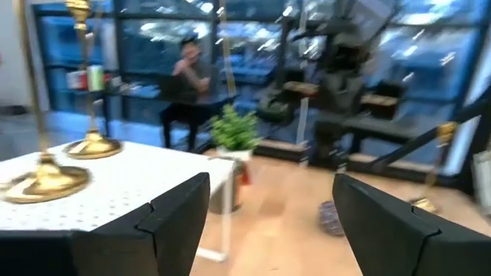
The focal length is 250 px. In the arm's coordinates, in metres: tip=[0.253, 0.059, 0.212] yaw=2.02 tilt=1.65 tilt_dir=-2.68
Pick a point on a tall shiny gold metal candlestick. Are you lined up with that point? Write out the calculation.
Tall shiny gold metal candlestick: at (97, 146)
Going straight down, the gripper lands: below the picture
Error right in the picture: about -0.197 m
Error up in the picture: about 0.201 m
Picture right, in the arm's axes = (cos(yaw), sin(yaw)) = (cos(2.02), sin(2.02)) = (-0.434, 0.901)
Picture up, in the arm's axes = (-sin(yaw), cos(yaw)) = (-0.901, -0.434)
Move = error right * picture right + error up * picture up = -0.197 * (-0.434, 0.901) + 0.201 * (-0.901, -0.434) = (-0.096, -0.265) m
New position = tip + move = (0.253, 0.059) + (-0.096, -0.265) = (0.157, -0.206) m
Distance to move = sqrt((-0.096)^2 + (-0.265)^2) = 0.282 m
Lined up (within 0.02 m)? 0.282 >= 0.02, so no
